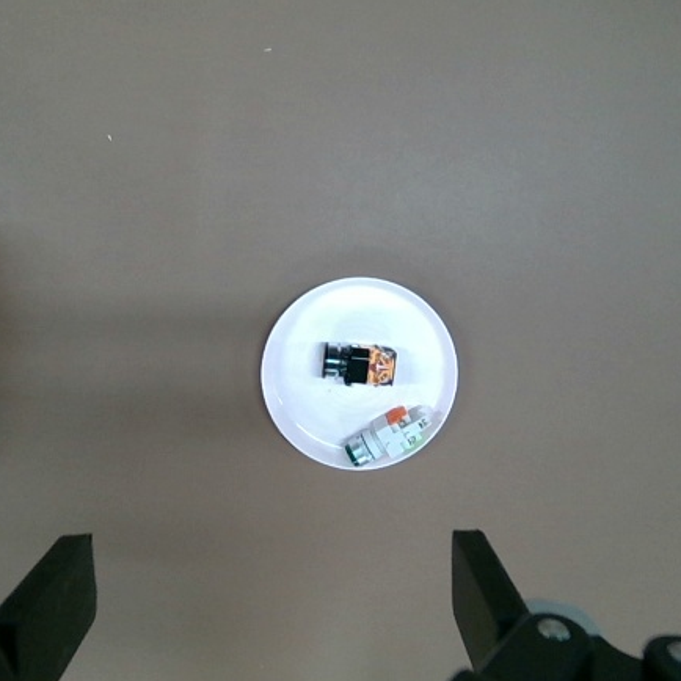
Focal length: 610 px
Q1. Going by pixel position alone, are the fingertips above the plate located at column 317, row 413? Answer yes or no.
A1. no

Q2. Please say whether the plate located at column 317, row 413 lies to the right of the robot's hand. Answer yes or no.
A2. yes

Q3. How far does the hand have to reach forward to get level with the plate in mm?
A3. 422

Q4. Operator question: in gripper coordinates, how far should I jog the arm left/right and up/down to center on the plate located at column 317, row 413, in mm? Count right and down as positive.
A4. 20, 78

